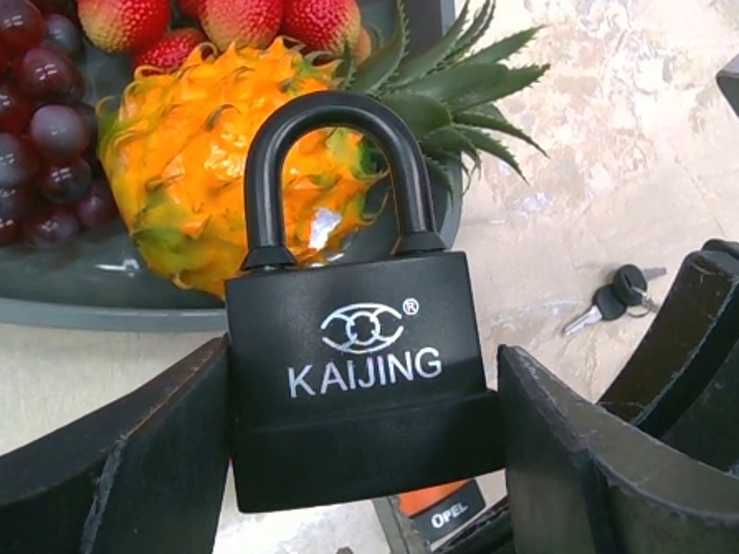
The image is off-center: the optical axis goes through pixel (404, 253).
Express the location of the black padlock relative to the camera as a 3D vector in millimetres, with the axes being x right, y down, z forward.
Answer:
(-8, 30, 130)
